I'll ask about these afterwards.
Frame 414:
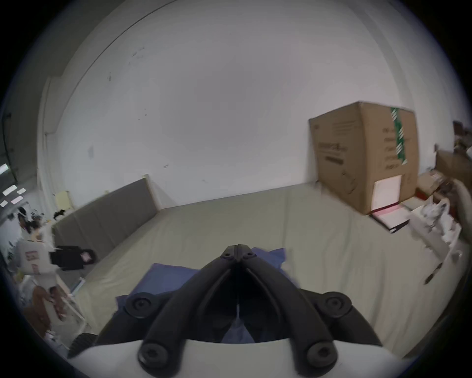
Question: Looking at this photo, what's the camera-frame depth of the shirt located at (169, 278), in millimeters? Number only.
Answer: 404

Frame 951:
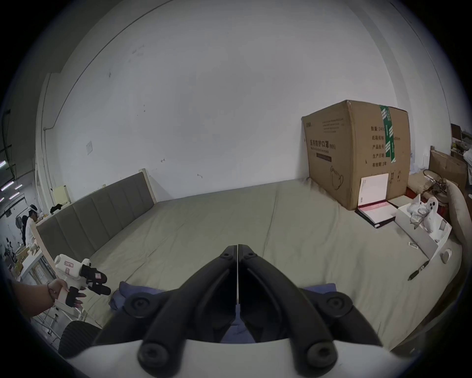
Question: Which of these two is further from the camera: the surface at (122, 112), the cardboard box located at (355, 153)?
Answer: surface at (122, 112)

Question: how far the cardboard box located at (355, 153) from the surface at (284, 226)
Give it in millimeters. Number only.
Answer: 440

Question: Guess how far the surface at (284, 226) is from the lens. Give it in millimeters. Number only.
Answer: 554

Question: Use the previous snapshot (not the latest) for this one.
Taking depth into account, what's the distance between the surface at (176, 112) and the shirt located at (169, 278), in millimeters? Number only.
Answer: 1165

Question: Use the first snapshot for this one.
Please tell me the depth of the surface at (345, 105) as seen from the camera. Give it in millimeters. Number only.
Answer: 418

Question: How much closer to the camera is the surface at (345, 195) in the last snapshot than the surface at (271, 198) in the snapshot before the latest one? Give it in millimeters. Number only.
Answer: 365

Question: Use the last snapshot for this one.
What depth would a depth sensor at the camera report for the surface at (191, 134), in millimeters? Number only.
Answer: 1080

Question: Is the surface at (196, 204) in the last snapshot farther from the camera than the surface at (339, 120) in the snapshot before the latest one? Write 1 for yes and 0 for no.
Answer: 1

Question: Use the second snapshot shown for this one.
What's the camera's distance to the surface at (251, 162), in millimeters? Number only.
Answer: 1112

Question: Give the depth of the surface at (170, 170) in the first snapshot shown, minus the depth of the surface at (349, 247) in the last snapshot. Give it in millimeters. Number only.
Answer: 833

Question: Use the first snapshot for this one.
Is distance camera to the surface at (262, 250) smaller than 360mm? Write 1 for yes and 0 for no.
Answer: 0

